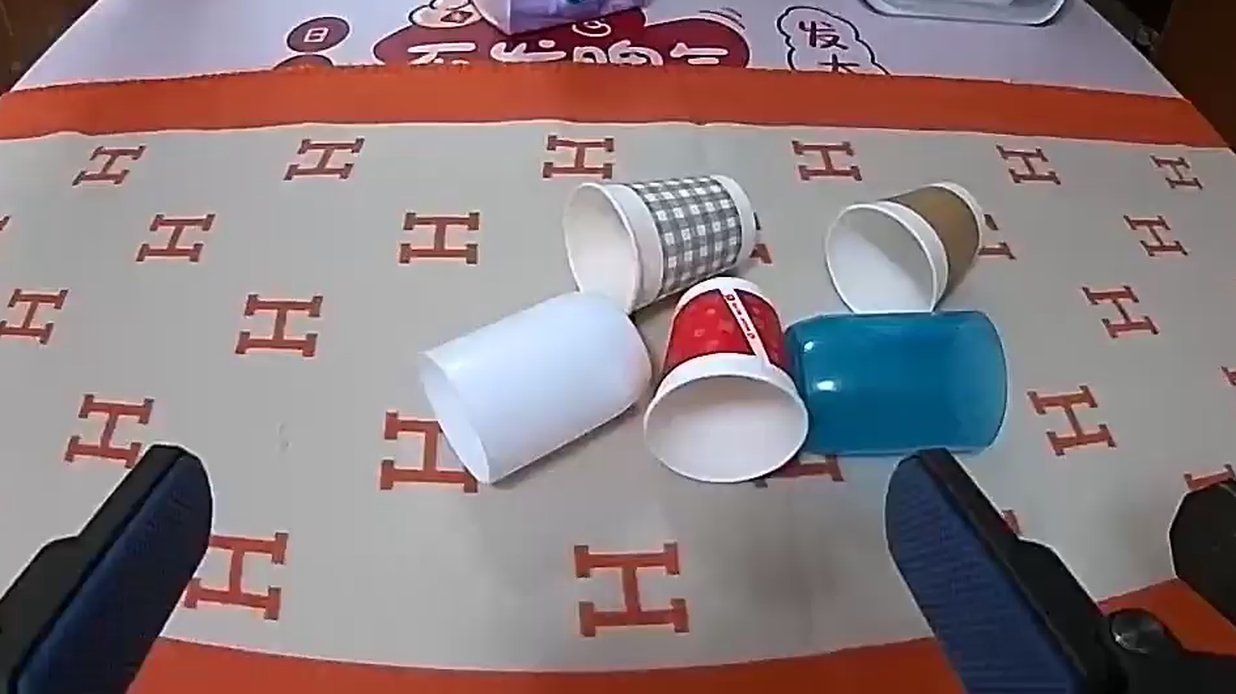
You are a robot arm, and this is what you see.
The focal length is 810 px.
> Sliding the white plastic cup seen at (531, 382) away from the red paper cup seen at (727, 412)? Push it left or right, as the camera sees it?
left
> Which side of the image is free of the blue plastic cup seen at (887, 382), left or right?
left
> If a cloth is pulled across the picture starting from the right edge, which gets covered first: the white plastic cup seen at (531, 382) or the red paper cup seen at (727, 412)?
the red paper cup
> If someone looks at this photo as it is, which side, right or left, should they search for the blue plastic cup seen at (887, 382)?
right
